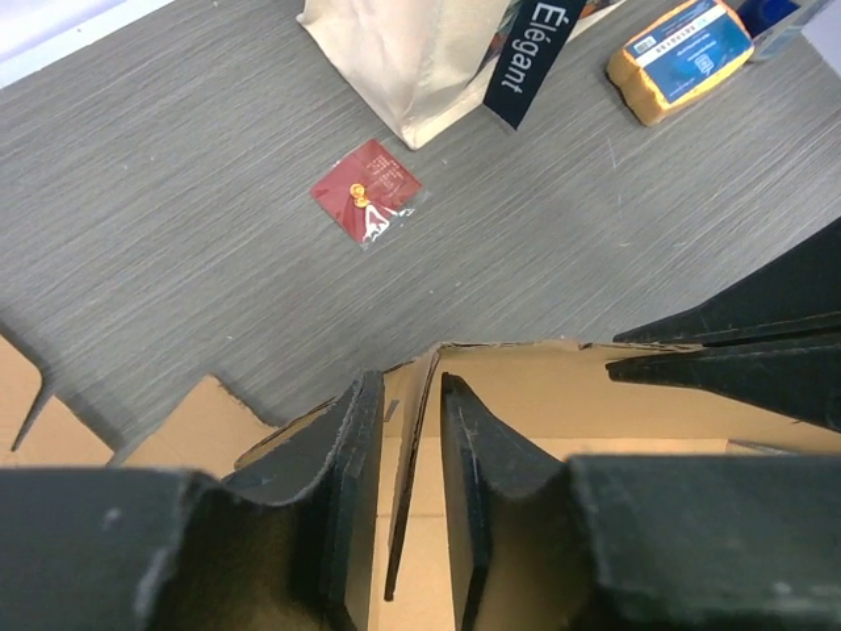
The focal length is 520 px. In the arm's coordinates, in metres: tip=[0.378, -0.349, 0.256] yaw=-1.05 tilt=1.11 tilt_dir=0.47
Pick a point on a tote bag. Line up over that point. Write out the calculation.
Tote bag: pixel (425, 59)
Spot straight below the gripper: (385, 417)
Error right in the image ≈ 0.020 m
Error up in the image ≈ 0.221 m
Image right, in the arm's axes = (cos(yaw), sin(yaw)) = (cos(-1.05), sin(-1.05)) = (0.498, -0.867)
Image up, in the arm's axes = (-sin(yaw), cos(yaw)) = (0.867, 0.498)
Move = error right × image right + error up × image up = 0.020 × (0.498, -0.867) + 0.221 × (0.867, 0.498) = (0.202, 0.093) m
Target = tip + move = (0.378, -0.349) + (0.202, 0.093) = (0.580, -0.256) m
Length of the move = √(0.202² + 0.093²) = 0.222 m
Lined up to begin with (within 0.02 m)? 0.222 ≥ 0.02, so no
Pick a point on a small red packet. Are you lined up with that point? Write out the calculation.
Small red packet: pixel (365, 191)
Spot straight below the gripper: (385, 417)
Error right in the image ≈ -0.017 m
Error up in the image ≈ 0.173 m
Image right, in the arm's axes = (cos(yaw), sin(yaw)) = (cos(-1.05), sin(-1.05)) = (0.498, -0.867)
Image up, in the arm's axes = (-sin(yaw), cos(yaw)) = (0.867, 0.498)
Move = error right × image right + error up × image up = -0.017 × (0.498, -0.867) + 0.173 × (0.867, 0.498) = (0.142, 0.101) m
Target = tip + move = (0.378, -0.349) + (0.142, 0.101) = (0.520, -0.248) m
Length of the move = √(0.142² + 0.101²) = 0.174 m
Lined up (within 0.02 m)? 0.174 ≥ 0.02, so no
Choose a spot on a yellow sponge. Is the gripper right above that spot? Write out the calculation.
Yellow sponge: pixel (697, 45)
Spot straight below the gripper: (385, 417)
Error right in the image ≈ 0.253 m
Error up in the image ≈ 0.299 m
Image right, in the arm's axes = (cos(yaw), sin(yaw)) = (cos(-1.05), sin(-1.05)) = (0.498, -0.867)
Image up, in the arm's axes = (-sin(yaw), cos(yaw)) = (0.867, 0.498)
Move = error right × image right + error up × image up = 0.253 × (0.498, -0.867) + 0.299 × (0.867, 0.498) = (0.385, -0.070) m
Target = tip + move = (0.378, -0.349) + (0.385, -0.070) = (0.763, -0.419) m
Length of the move = √(0.385² + (-0.070)²) = 0.391 m
Lined up (within 0.02 m)? 0.391 ≥ 0.02, so no
